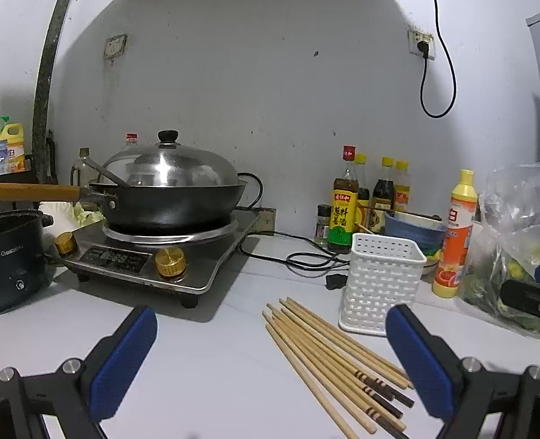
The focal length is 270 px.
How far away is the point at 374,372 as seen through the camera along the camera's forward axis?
0.261 meters

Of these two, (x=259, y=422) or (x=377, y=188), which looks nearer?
(x=259, y=422)

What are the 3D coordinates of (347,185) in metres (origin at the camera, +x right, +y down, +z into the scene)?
(0.183, -0.081, 0.621)

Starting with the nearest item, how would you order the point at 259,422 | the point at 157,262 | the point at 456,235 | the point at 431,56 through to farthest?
the point at 259,422, the point at 157,262, the point at 456,235, the point at 431,56

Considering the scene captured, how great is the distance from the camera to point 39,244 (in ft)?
1.129

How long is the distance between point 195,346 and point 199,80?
0.715 metres

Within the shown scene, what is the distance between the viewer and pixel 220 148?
0.755m

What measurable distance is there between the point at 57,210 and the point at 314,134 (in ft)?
2.298

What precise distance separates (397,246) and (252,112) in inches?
21.22

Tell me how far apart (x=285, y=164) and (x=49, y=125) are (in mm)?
967

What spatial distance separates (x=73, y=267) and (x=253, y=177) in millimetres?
529

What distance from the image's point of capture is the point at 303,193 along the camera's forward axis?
75.9cm

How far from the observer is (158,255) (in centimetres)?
33.0

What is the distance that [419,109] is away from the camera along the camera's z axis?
2.187ft

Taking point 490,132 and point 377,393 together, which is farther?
point 490,132

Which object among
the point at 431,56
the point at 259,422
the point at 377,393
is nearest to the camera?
the point at 259,422

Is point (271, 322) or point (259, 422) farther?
point (271, 322)

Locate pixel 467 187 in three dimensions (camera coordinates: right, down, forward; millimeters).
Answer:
(344, -58, 380)

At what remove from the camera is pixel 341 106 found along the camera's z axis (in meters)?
0.695

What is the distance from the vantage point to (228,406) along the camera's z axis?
210 mm

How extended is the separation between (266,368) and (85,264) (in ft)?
1.000

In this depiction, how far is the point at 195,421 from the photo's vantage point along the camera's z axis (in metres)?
0.188

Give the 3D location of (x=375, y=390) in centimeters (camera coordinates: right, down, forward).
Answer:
(11.1, 17.8, 22.8)
